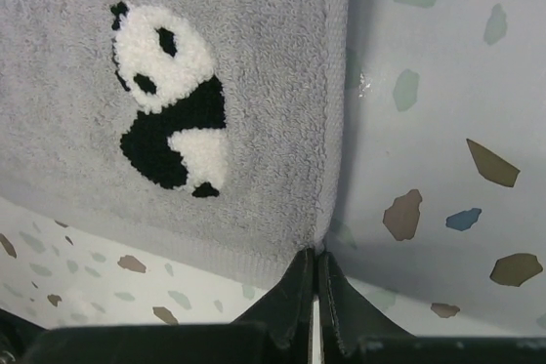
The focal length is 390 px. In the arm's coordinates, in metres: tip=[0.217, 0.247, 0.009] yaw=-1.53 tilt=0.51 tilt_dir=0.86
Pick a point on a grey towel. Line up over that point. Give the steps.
Grey towel: pixel (172, 103)
Going straight down, the gripper lands at: (319, 256)
Gap right in the picture ≈ -0.058 m
Gap up in the picture ≈ 0.054 m
Picture right, in the arm's axes = (cos(yaw), sin(yaw)) = (cos(-1.53), sin(-1.53)) = (0.041, -0.999)
Picture up, in the arm's axes = (-sin(yaw), cos(yaw)) = (0.999, 0.041)
Move = gap right × picture right + gap up × picture up = -0.058 × (0.041, -0.999) + 0.054 × (0.999, 0.041) = (0.052, 0.060) m
Target = tip + move = (0.217, 0.247) + (0.052, 0.060) = (0.269, 0.307) m
Length of the move = √(0.052² + 0.060²) = 0.079 m
Lined up to begin with (within 0.02 m)? 0.079 ≥ 0.02, so no
